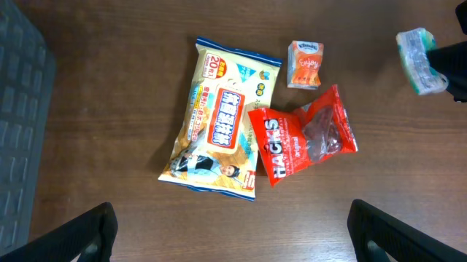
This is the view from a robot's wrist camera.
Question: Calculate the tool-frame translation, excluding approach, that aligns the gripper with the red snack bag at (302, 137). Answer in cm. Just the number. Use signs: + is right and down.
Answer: [9.9, 8.6]

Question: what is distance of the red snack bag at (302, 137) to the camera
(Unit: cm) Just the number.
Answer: 34.3

